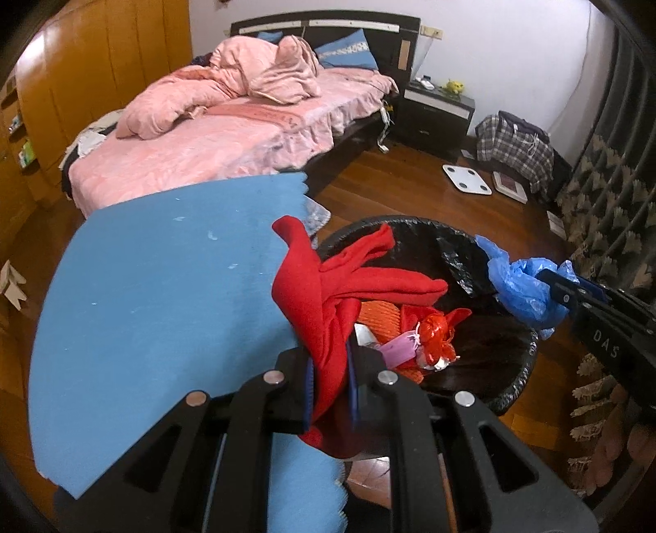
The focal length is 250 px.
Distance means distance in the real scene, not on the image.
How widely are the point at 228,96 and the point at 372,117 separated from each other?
0.840 m

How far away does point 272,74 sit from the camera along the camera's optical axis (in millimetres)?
795

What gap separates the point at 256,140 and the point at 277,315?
65.8cm

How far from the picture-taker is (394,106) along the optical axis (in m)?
1.451

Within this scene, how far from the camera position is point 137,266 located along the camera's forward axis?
1.070 feet

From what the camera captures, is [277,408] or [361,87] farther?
[361,87]

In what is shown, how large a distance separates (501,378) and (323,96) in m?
1.258

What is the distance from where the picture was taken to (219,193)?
0.431 metres

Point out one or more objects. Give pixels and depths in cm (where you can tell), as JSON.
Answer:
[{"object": "red cloth", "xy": [324, 295]}, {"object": "black-lined trash bin", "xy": [513, 381], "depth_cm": 21.2}, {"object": "pink tag", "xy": [400, 349], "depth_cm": 36.2}, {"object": "red shiny wrapper", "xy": [435, 332], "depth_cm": 35.8}, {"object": "blue desk", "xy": [156, 295], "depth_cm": 29.8}]

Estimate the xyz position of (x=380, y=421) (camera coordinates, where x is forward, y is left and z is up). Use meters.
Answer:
(0.061, -0.014, -0.043)

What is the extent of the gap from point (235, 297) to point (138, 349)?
159 millimetres

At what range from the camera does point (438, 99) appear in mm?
1244

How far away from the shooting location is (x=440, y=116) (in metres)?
1.324

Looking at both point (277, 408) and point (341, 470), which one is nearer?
point (277, 408)

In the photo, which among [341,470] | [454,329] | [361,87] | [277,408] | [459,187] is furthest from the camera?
[459,187]

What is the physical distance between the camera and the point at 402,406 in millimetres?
61

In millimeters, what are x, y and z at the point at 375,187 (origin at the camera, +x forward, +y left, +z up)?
(1288, -249, 438)

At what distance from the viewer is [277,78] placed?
0.810 meters
